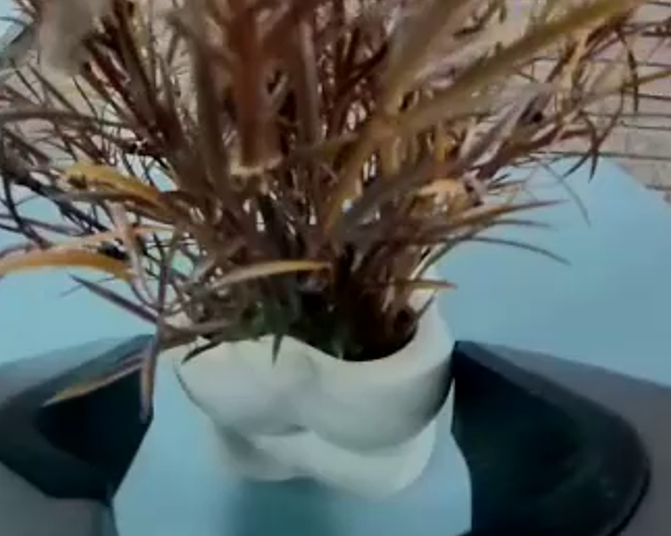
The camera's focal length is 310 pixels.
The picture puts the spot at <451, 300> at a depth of 211 millimetres.
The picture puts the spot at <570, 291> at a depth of 201 millimetres.
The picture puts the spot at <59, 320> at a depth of 196 millimetres.
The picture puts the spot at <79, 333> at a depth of 187 millimetres.
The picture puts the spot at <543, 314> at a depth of 189 millimetres.
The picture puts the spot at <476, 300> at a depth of 208 millimetres.
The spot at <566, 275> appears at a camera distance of 216 millimetres.
